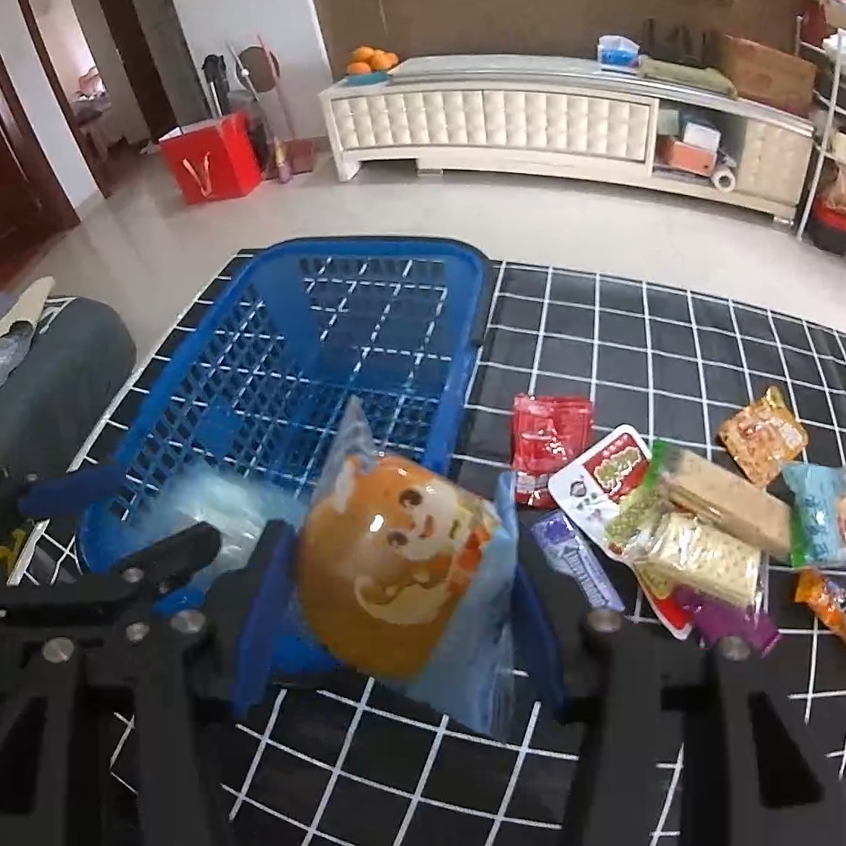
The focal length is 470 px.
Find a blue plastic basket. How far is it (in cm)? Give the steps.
Position in the image: (323, 321)
Opposite edges: (243, 269), (307, 490)
Size in pixels = sqrt((307 - 243)^2 + (490 - 269)^2) = 230 px
Physical size ≈ 17.2 cm
Depth = focal length * physical size / size in pixels = 470 * 17.2 / 230 = 35.1 cm
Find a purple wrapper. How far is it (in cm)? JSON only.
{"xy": [715, 619], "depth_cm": 22.0}
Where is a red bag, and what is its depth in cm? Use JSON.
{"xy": [551, 427], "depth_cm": 33.2}
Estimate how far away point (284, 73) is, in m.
1.598
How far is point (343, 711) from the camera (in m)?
0.242
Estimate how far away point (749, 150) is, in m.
0.999
